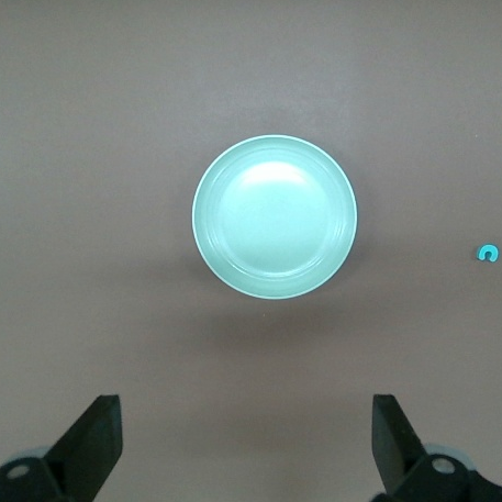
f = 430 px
Would you say the mint-green plate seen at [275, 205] is less than 20 centimeters from the gripper's fingertips?
Nope.

